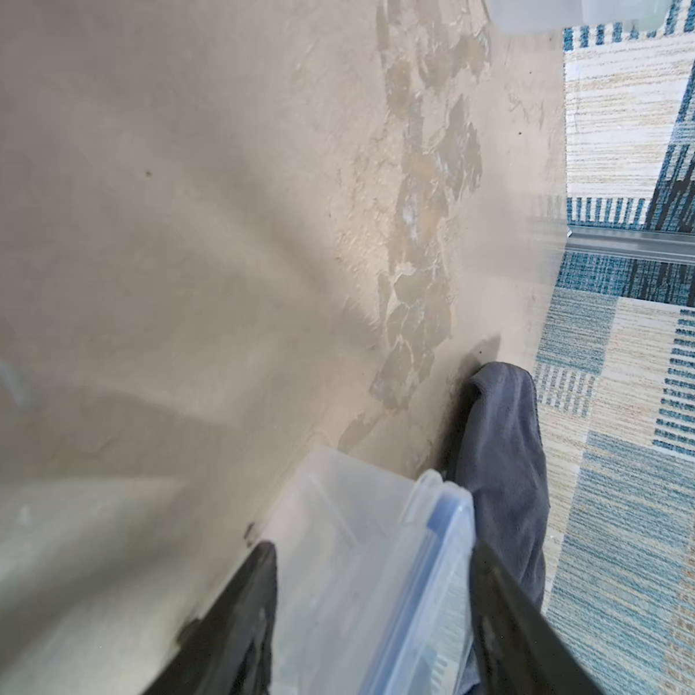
**How far am I from the grey-blue cloth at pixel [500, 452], measured at the fingertips?
A. 17.1 inches B. 5.3 inches C. 7.8 inches D. 11.5 inches**
C. 7.8 inches

